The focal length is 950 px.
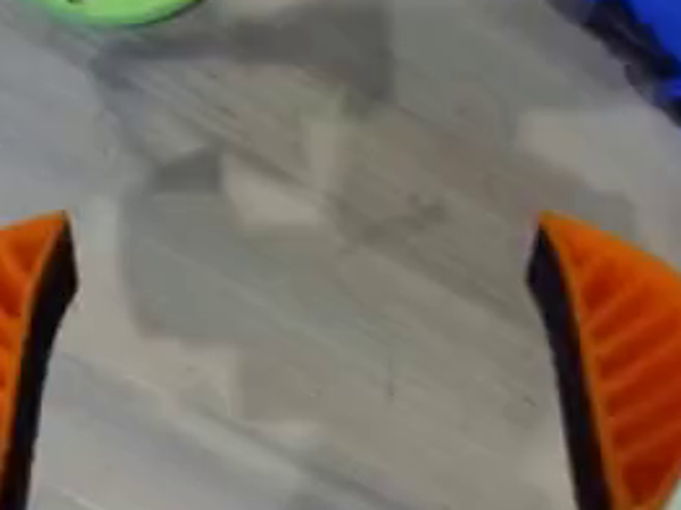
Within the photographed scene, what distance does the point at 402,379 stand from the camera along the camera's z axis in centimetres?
36.1

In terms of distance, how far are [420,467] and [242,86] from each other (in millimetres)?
159

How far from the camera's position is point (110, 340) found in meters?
0.349

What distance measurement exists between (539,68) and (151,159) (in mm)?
143

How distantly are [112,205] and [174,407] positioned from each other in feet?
0.263

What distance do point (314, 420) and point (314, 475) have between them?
2.2 centimetres

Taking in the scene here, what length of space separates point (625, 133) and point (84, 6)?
0.642 feet

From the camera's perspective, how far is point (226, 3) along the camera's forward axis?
12.92 inches

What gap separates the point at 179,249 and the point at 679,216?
0.184 m

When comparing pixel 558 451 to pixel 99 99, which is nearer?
pixel 99 99

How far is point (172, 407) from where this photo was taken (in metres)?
0.356

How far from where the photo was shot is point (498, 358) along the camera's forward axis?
36.2 centimetres

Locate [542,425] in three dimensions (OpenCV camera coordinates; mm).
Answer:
(76, 65, 369)

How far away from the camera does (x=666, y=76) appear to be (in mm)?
317

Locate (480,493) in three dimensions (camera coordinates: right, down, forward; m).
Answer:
(0.053, 0.092, 0.372)

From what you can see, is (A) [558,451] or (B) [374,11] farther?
(A) [558,451]

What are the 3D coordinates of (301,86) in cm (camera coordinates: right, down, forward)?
(-1.4, -6.0, 33.6)

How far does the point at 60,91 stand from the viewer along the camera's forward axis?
1.080ft

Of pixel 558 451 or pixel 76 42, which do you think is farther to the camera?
pixel 558 451

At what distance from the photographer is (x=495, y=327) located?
14.15 inches

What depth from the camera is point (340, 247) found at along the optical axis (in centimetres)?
34.9
